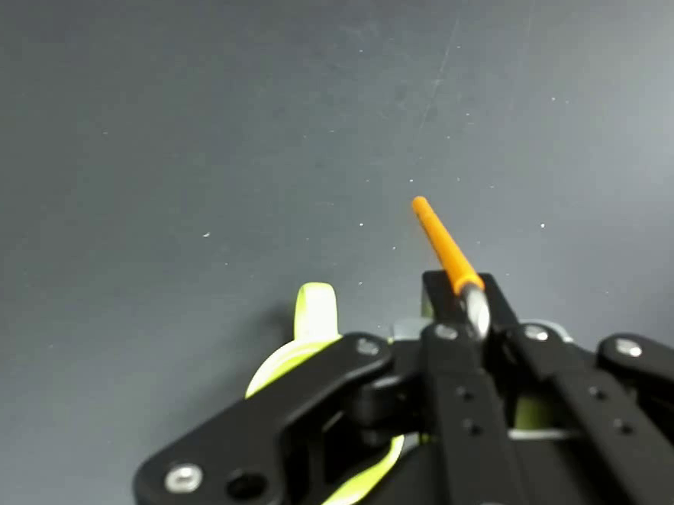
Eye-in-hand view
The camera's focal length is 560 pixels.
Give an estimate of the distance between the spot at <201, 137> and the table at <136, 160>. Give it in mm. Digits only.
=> 49
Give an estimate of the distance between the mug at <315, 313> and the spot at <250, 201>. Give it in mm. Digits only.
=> 133
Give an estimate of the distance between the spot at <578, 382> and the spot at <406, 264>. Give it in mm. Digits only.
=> 326
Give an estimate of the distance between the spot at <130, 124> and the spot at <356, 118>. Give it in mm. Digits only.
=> 171
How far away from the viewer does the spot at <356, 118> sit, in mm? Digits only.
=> 451
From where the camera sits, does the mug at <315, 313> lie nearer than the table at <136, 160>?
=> Yes
